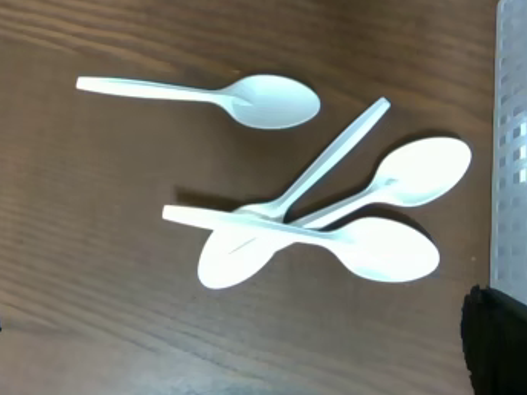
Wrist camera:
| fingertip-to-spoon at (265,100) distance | 24.6cm |
